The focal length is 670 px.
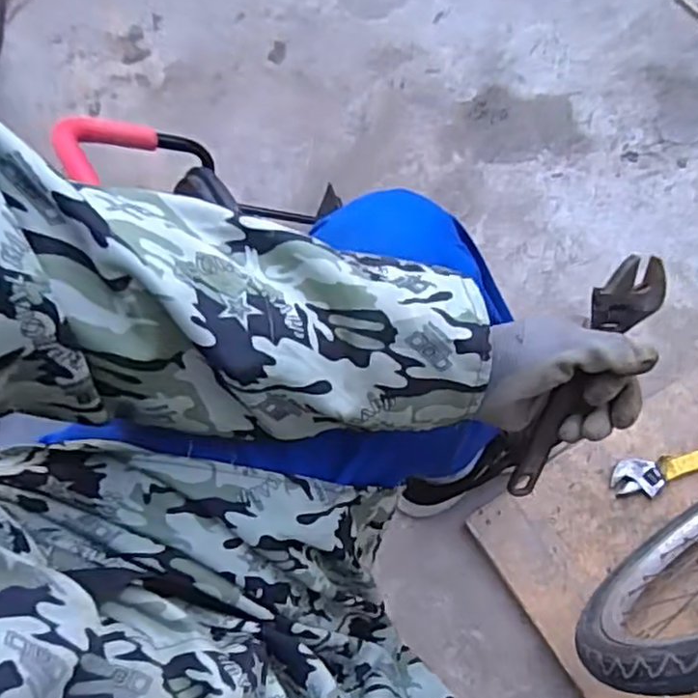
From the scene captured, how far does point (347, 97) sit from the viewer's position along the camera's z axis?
125.3 cm

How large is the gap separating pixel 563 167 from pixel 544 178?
1.55 inches

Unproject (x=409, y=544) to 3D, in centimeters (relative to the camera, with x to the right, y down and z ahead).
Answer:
(8.2, 26.4, 86.9)

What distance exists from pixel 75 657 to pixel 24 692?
0.038 meters

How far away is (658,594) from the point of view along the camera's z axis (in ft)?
2.491

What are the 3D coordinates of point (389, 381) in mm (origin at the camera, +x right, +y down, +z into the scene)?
(26, 22, 405)

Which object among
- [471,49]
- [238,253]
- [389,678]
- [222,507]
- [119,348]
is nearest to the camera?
[119,348]

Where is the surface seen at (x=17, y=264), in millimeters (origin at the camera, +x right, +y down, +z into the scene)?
(-133, -30, 328)

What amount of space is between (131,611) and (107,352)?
5.64 inches

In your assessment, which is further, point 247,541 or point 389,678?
point 389,678

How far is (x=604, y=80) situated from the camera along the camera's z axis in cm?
117.5

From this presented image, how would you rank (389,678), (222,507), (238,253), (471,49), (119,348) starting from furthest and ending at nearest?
(471,49)
(389,678)
(222,507)
(238,253)
(119,348)

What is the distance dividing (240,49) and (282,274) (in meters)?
1.045

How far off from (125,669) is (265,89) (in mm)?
1115

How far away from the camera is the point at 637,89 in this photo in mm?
1153

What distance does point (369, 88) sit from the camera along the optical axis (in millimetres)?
1258

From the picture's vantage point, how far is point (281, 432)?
42.8 cm

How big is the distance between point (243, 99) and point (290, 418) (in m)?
0.967

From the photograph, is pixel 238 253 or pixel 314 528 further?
pixel 314 528

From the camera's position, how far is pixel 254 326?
38.3cm

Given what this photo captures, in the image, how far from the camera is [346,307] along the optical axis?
39.7 centimetres

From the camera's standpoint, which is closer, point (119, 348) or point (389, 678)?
point (119, 348)

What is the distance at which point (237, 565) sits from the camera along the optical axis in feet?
1.510
